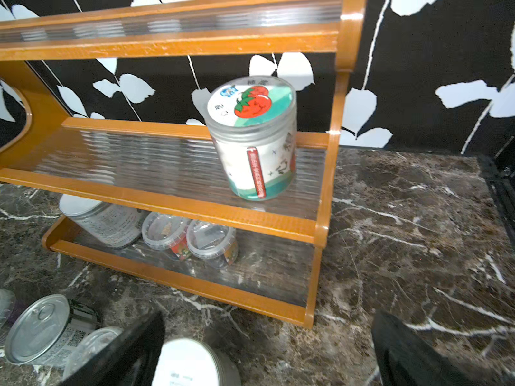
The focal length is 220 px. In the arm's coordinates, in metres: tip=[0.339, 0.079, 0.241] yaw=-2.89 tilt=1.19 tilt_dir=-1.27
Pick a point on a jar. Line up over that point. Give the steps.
Jar: at (251, 117)
Going straight down, the gripper lands at: (288, 374)
Error right in the image ~ -0.010 m
Error up in the image ~ 0.137 m
Image right, in the arm's axes = (cos(yaw), sin(yaw)) = (cos(-2.89), sin(-2.89)) = (-0.969, -0.249)
Image up, in the arm's axes = (-sin(yaw), cos(yaw)) = (0.249, -0.969)
Move = error right * image right + error up * image up = -0.010 * (-0.969, -0.249) + 0.137 * (0.249, -0.969) = (0.044, -0.130) m
Goal = tip + move = (0.339, 0.079) + (0.044, -0.130) = (0.383, -0.051) m
Distance to move = sqrt(0.044**2 + (-0.130)**2) = 0.137 m
Lined up before moving (within 0.02 m)? 0.137 >= 0.02, so no
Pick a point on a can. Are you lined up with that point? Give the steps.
Can: at (47, 333)
Going straight down, the gripper lands at: (288, 374)
Error right in the image ~ -0.301 m
Error up in the image ~ 0.035 m
Image right, in the arm's axes = (cos(yaw), sin(yaw)) = (cos(-2.89), sin(-2.89)) = (-0.969, -0.249)
Image up, in the arm's axes = (-sin(yaw), cos(yaw)) = (0.249, -0.969)
Move = error right * image right + error up * image up = -0.301 * (-0.969, -0.249) + 0.035 * (0.249, -0.969) = (0.300, 0.041) m
Goal = tip + move = (0.339, 0.079) + (0.300, 0.041) = (0.639, 0.120) m
Distance to move = sqrt(0.300**2 + 0.041**2) = 0.303 m
Lined up (within 0.02 m)? 0.303 >= 0.02, so no
